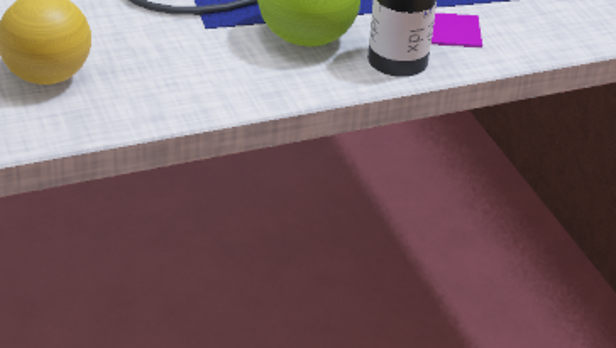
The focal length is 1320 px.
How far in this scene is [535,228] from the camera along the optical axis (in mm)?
1876

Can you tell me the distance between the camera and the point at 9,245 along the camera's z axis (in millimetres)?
1788

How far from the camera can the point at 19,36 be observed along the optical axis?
0.941m

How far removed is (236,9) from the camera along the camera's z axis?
108.0 centimetres
